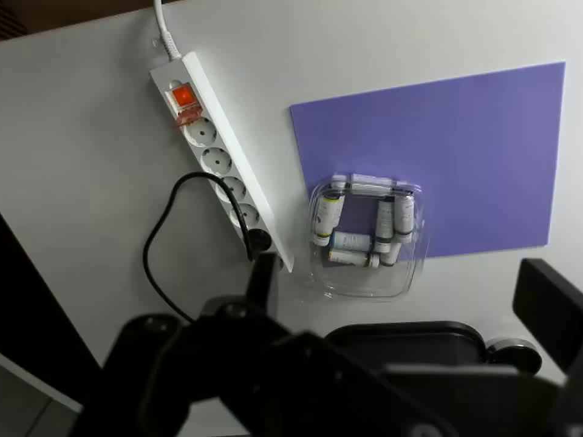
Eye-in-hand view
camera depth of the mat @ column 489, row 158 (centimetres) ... 58
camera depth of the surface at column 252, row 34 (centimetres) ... 53
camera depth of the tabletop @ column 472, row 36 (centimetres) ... 50
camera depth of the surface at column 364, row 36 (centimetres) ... 52
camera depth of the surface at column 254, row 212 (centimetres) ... 62
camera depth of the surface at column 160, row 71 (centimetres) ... 52
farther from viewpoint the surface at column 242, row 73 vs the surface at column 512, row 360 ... surface at column 512, row 360
